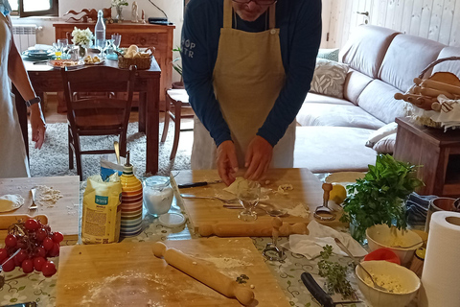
Depth check: which is nearer the camera, the plastic bag of flour or the spot at pixel column 254, row 63?
1) the plastic bag of flour
2) the spot at pixel column 254, row 63
1) the plastic bag of flour
From this vantage point, how far off is the green herb bunch at column 380, row 196?
1) 2.30 meters
2) 3.31 meters
3) 1.60 meters
1) 2.30 meters
Please report the distance between the lens and the spot at pixel column 301, row 257.
1) 2.30 meters
2) 3.37 meters
1) 2.30 meters
Is distance camera to the white ceramic bowl at column 393, row 240 smaller than 3.1 meters?
1) Yes
2) No
1) Yes
Estimate how far from the lens the spot at pixel column 22, row 260 is.
1) 4.38 meters
2) 0.52 meters
3) 1.06 meters
4) 2.15 meters
4) 2.15 meters
What's the depth of the spot at pixel column 379, row 208 in this frame?
1) 4.36 meters
2) 2.31 meters
2) 2.31 meters
